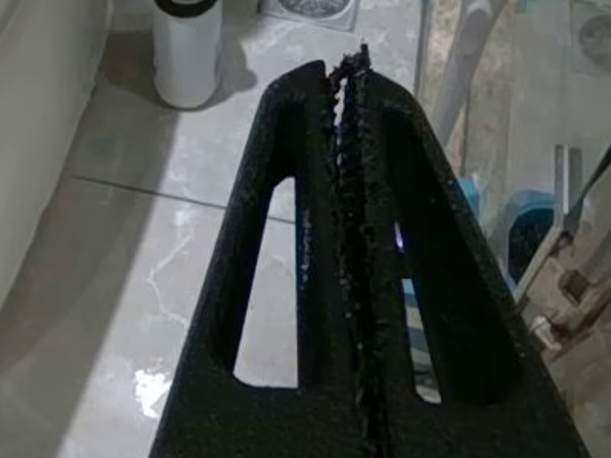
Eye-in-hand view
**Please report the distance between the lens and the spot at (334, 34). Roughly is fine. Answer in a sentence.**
Seen from the camera, the spot at (334, 34) lies at a depth of 39 inches.

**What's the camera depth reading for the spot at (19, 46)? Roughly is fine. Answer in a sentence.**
The camera's distance to the spot at (19, 46) comes out to 28 inches.

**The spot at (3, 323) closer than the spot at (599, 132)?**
no

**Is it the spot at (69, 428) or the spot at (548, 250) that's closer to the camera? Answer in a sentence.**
When the spot at (69, 428) and the spot at (548, 250) are compared by distance to the camera, the closer is the spot at (548, 250).

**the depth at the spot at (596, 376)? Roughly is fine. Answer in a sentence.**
Measured from the camera, the spot at (596, 376) is 32 inches away.

